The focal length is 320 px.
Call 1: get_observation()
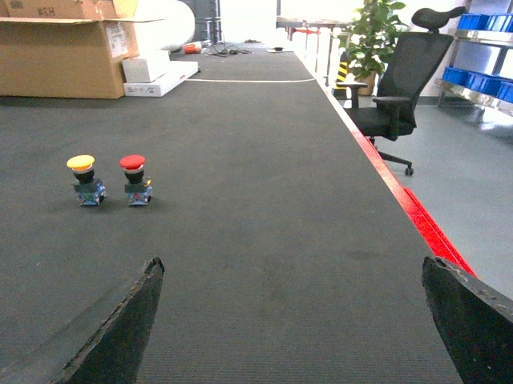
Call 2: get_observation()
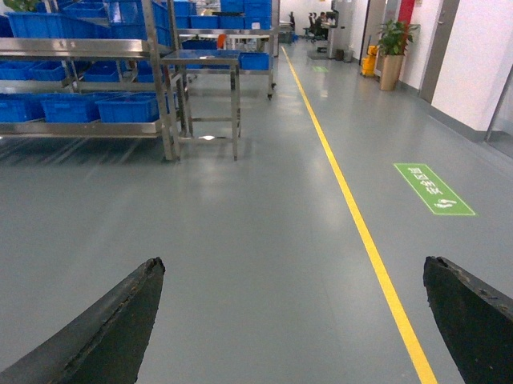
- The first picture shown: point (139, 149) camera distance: 741 mm
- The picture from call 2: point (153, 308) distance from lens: 93 mm
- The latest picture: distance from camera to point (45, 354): 62 mm
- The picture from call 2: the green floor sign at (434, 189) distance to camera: 2250 mm
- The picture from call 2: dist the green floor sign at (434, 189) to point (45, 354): 2517 mm
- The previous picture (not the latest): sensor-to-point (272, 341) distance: 319 mm
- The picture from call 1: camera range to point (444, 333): 94 mm
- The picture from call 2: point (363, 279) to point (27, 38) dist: 2426 mm
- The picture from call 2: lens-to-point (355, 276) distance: 1496 mm
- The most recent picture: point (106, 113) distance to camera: 2254 mm
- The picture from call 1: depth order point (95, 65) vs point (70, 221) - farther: point (95, 65)
